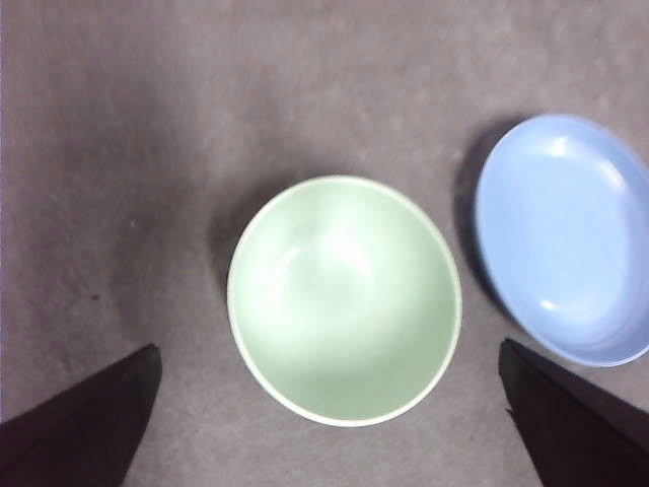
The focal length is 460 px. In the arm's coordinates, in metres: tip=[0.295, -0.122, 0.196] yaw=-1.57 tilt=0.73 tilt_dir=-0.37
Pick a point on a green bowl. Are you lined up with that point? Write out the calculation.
Green bowl: at (346, 301)
Spot straight below the gripper: (263, 374)
Gap right in the picture ≈ 0.060 m
Gap up in the picture ≈ 0.048 m
Picture right, in the arm's axes = (cos(yaw), sin(yaw)) = (cos(-1.57), sin(-1.57)) = (0.001, -1.000)
Picture up, in the arm's axes = (-sin(yaw), cos(yaw)) = (1.000, 0.001)
Move = gap right · picture right + gap up · picture up = 0.060 · (0.001, -1.000) + 0.048 · (1.000, 0.001) = (0.048, -0.060) m
New position = tip + move = (0.295, -0.122) + (0.048, -0.060) = (0.343, -0.182) m
Length of the move = √(0.048² + (-0.060)²) = 0.077 m
Lined up (within 0.02 m)? 0.077 ≥ 0.02, so no
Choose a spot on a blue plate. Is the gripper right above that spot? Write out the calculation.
Blue plate: at (562, 198)
Spot straight below the gripper: (263, 374)
Gap right in the picture ≈ 0.250 m
Gap up in the picture ≈ 0.143 m
Picture right, in the arm's axes = (cos(yaw), sin(yaw)) = (cos(-1.57), sin(-1.57)) = (0.001, -1.000)
Picture up, in the arm's axes = (-sin(yaw), cos(yaw)) = (1.000, 0.001)
Move = gap right · picture right + gap up · picture up = 0.250 · (0.001, -1.000) + 0.143 · (1.000, 0.001) = (0.143, -0.250) m
New position = tip + move = (0.295, -0.122) + (0.143, -0.250) = (0.438, -0.372) m
Length of the move = √(0.143² + (-0.250)²) = 0.288 m
Lined up (within 0.02 m)? 0.288 ≥ 0.02, so no
